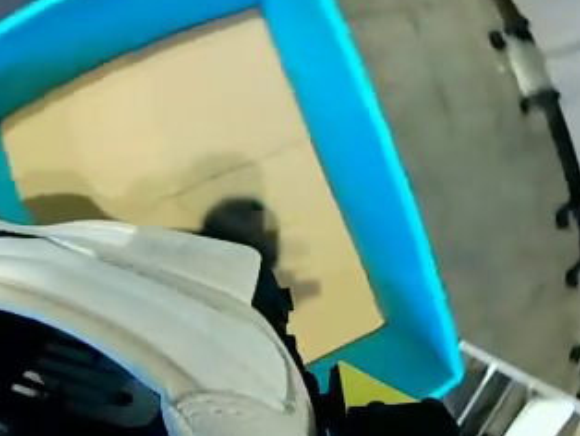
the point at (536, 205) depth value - 140.4cm
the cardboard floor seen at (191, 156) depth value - 34.5cm
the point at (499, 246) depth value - 137.4cm
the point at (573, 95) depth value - 117.1cm
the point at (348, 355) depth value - 37.1cm
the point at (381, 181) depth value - 26.3cm
